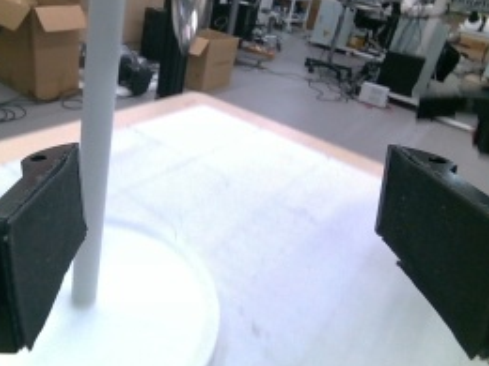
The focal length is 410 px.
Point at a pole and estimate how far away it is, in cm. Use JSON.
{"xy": [100, 111], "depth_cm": 23.4}
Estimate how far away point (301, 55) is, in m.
4.371
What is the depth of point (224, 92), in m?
2.829
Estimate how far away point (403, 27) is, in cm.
334.0
